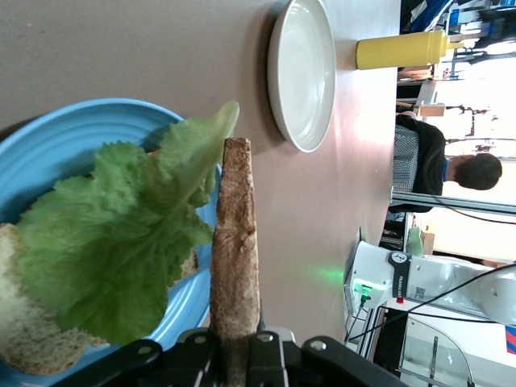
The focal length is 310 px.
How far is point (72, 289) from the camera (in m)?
0.165
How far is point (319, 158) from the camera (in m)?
0.564
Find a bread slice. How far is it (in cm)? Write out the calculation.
Pixel: (235, 290)
Opposite edges: (211, 262), (257, 262)
Size in pixels = 257 - 211 = 46 px
True size ≈ 1.9 cm
Depth = focal length * true size / size in pixels = 310 * 1.9 / 46 = 12.8 cm
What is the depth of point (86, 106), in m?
0.168
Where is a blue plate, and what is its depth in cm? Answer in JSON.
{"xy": [54, 148], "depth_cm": 17.1}
